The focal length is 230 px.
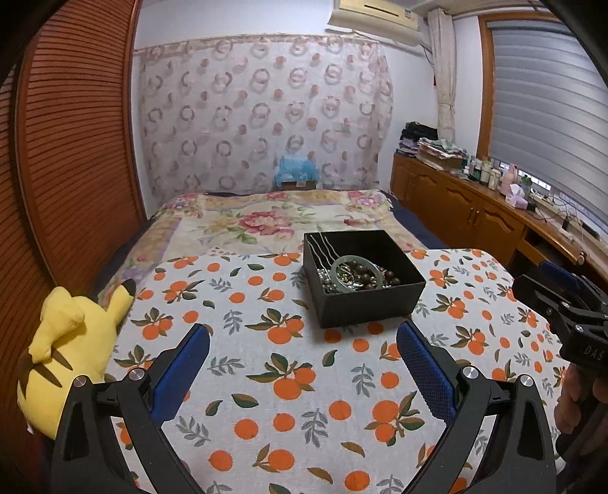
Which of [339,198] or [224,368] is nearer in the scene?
[224,368]

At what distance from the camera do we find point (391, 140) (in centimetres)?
199.4

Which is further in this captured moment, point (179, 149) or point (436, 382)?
point (179, 149)

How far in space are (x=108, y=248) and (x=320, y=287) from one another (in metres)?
0.997

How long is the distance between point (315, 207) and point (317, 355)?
3.758 feet

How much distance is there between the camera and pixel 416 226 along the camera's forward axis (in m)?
1.169

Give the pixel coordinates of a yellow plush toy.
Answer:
[72,342]

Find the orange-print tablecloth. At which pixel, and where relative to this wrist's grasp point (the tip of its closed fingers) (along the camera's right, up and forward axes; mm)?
[289,380], offset (-14, -86, 79)

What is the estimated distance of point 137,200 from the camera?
1.001m

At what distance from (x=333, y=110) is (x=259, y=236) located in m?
1.516

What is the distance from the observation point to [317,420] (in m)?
0.176

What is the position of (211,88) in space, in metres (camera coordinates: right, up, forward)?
(-0.775, 1.433, 1.469)

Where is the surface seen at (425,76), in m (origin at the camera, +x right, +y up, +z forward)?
(1.222, 1.835, 1.583)

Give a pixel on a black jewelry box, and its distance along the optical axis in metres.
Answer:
(363, 306), 0.251 metres

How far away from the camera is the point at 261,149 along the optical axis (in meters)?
1.884

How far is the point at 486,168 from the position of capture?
4.277ft

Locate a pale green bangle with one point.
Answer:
(354, 269)

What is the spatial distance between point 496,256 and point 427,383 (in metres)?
1.497

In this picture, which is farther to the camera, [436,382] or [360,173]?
[360,173]

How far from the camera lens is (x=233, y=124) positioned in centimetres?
169.9

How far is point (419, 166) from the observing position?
1.737m
